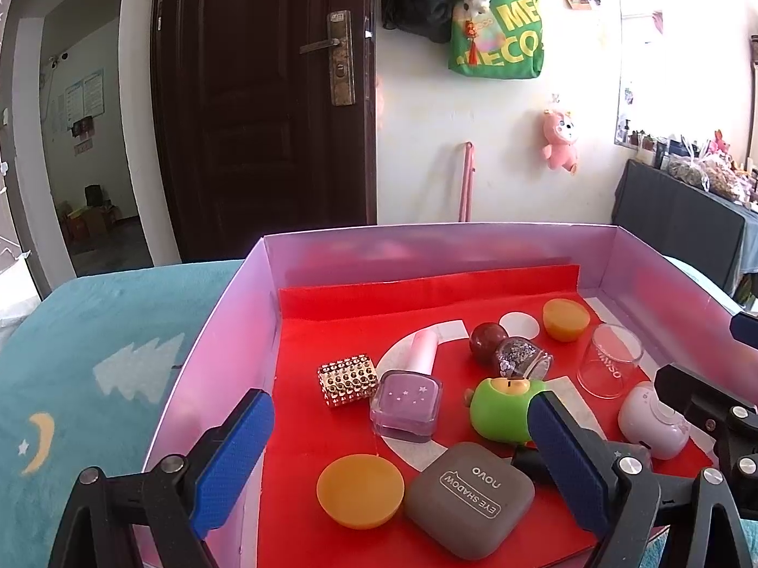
The grey eye-shadow case near (470, 506) — depth? [inches] A rough figure will do. Return JSON.
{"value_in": 5}

Would you say the studded gold box near (348, 384) is wider than 2.4 inches? Return JSON.
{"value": false}

So how far is the green apple toy near (503, 408) from the orange cap near (360, 490)? [inches] A rough figure will do. Return JSON.
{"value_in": 3}

Distance, the purple bottle near (406, 408) to the shallow pink box near (212, 330)? [inches] A rough figure will do. Return JSON.
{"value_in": 4}

Between the green apple toy near (503, 408) and the orange cap near (360, 490), which is at greater depth? Return JSON.
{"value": "green apple toy"}

How far does the camera sit from the studded gold box near (348, 384)? [inches] A rough figure will do. Return JSON.
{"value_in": 7}

